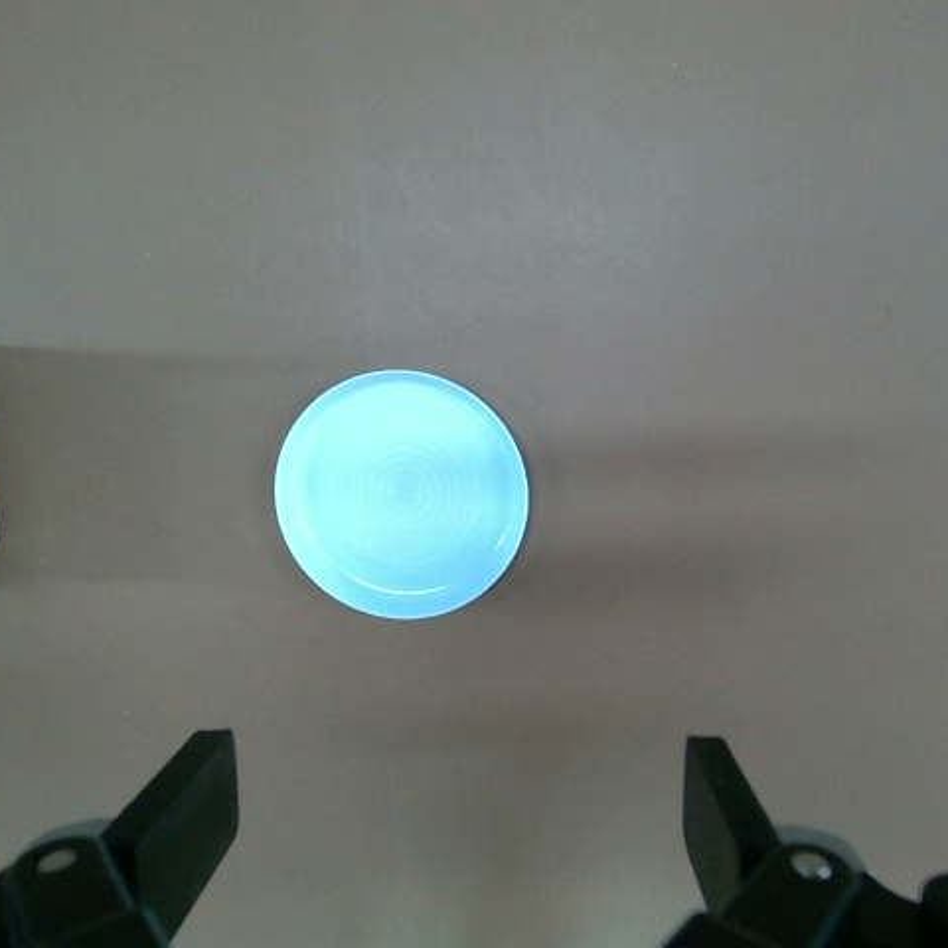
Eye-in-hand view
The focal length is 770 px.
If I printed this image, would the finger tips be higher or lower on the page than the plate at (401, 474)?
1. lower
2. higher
1.
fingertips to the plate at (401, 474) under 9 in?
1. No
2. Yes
1.
